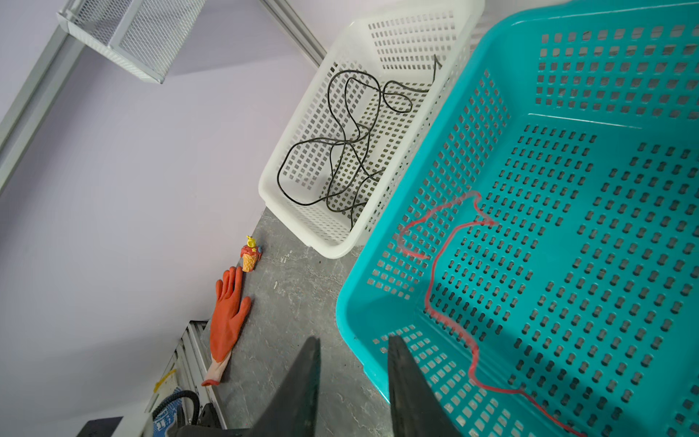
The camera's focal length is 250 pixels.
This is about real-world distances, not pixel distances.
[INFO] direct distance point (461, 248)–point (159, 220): 58.7 centimeters
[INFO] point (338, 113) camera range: 47.3 centimeters
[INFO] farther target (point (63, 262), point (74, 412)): point (74, 412)
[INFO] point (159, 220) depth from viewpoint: 52.7 centimeters
